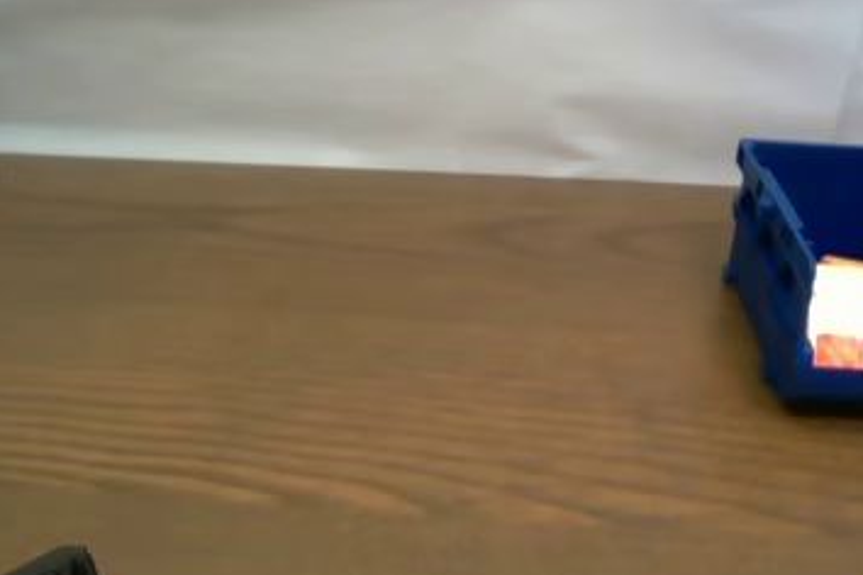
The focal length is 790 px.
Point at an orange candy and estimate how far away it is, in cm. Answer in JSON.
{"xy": [847, 310], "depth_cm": 37.3}
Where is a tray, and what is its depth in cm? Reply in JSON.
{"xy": [769, 271], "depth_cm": 39.7}
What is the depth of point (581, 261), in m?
0.506
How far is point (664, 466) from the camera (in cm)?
34.9
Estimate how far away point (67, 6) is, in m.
0.583
